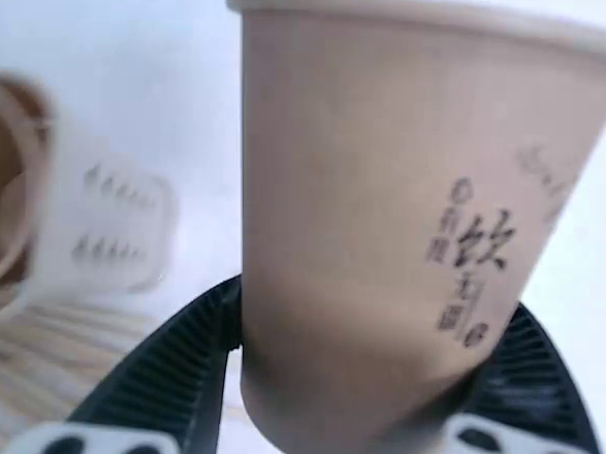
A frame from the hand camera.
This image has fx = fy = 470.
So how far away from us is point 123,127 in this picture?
About 29.9 centimetres
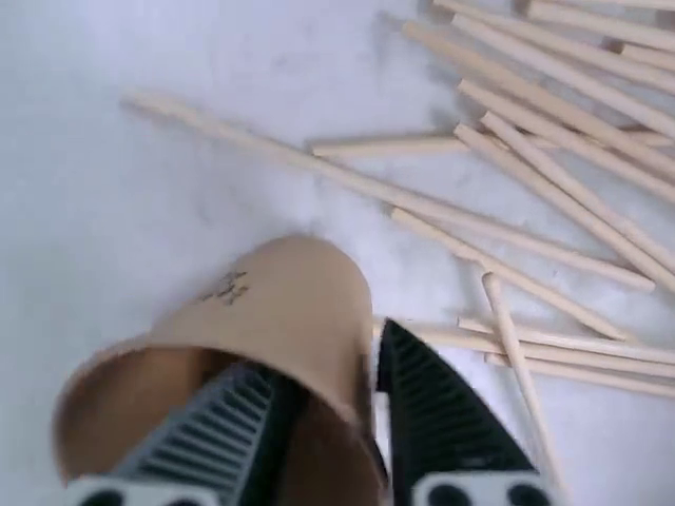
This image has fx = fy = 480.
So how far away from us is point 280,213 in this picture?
About 16.2 centimetres
